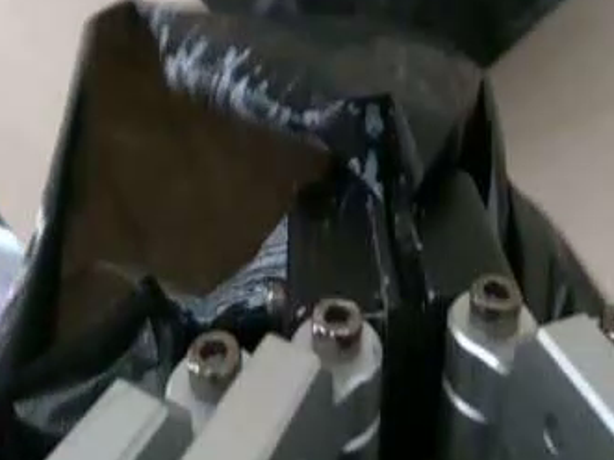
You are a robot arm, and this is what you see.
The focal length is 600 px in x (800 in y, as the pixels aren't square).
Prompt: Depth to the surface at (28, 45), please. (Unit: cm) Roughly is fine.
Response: Approx. 61cm

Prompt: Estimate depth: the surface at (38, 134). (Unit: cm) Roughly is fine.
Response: Approx. 66cm

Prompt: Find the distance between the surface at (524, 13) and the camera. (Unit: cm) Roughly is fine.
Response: Approx. 35cm

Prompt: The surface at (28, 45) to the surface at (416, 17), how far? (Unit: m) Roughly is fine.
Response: Approx. 0.43m

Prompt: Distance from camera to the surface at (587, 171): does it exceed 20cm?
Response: Yep

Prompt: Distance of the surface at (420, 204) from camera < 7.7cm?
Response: Nope

